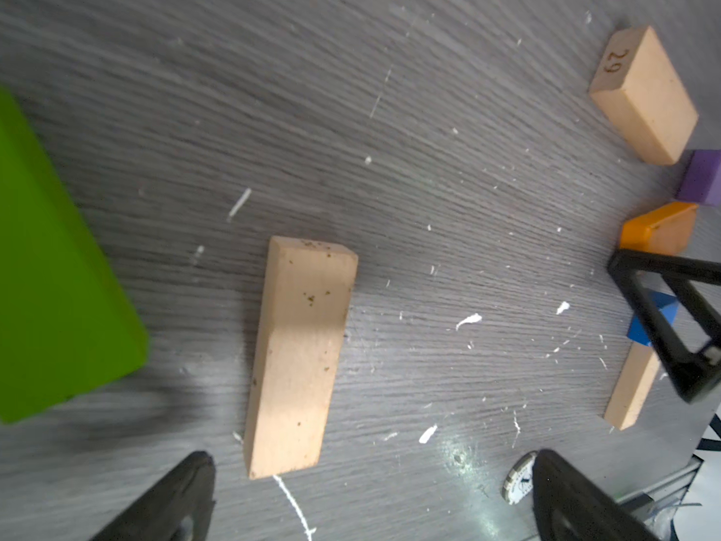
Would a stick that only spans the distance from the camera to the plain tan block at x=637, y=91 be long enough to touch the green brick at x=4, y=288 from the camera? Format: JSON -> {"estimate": "yes"}
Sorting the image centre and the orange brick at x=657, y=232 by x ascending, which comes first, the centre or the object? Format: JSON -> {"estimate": "the centre"}
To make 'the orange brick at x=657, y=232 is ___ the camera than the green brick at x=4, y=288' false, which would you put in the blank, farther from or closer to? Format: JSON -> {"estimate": "closer to"}
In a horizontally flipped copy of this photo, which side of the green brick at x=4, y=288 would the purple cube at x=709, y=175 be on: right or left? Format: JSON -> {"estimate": "left"}
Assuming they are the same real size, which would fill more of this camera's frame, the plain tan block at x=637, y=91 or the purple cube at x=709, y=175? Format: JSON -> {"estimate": "the plain tan block"}
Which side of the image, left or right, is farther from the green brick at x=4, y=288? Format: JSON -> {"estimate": "right"}
